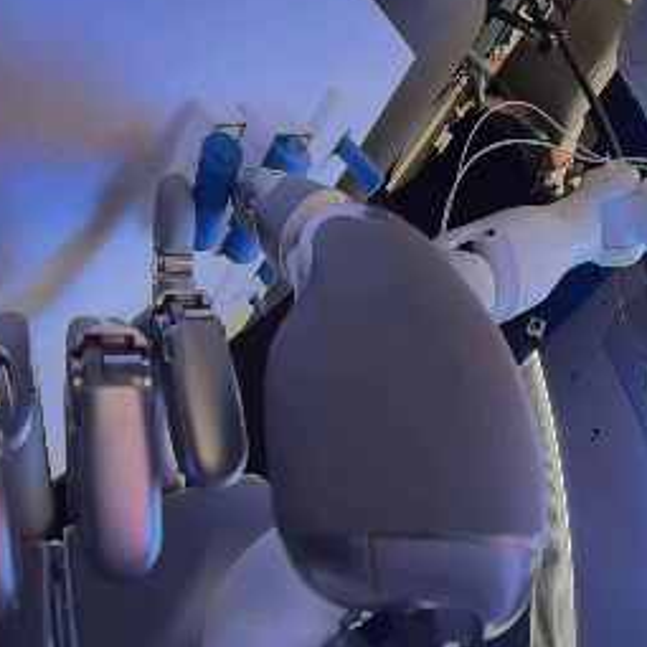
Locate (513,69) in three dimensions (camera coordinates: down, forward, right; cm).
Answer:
(-74.4, 110.8, 78.7)

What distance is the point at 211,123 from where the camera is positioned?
109 mm

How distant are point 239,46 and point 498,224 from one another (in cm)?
40.3

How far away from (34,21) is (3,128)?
0.023m

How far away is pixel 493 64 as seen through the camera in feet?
3.604

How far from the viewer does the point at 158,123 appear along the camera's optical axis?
98 millimetres

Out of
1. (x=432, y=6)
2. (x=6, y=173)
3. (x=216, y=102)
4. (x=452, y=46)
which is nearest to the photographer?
(x=6, y=173)

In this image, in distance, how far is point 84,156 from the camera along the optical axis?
8.0 centimetres

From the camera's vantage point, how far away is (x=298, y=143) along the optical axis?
0.156 meters

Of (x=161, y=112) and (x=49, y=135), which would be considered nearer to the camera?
(x=49, y=135)

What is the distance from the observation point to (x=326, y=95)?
189 millimetres

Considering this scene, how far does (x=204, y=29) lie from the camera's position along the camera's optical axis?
0.087 m

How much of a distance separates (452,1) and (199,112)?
13.23 inches

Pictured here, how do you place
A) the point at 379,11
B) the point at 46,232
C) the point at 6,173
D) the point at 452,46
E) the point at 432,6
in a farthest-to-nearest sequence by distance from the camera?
the point at 452,46
the point at 432,6
the point at 379,11
the point at 46,232
the point at 6,173

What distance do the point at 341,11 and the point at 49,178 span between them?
147mm

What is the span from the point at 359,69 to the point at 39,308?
0.219m

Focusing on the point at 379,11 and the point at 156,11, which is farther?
the point at 379,11

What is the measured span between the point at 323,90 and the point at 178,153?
0.104 meters

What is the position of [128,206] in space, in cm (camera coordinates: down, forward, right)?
(-3.6, 11.3, -7.5)

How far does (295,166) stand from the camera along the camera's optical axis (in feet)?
0.490

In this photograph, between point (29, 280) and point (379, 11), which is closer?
point (29, 280)

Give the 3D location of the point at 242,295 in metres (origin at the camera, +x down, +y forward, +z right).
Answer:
(-0.023, 0.353, -0.086)

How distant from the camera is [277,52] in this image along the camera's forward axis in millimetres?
126
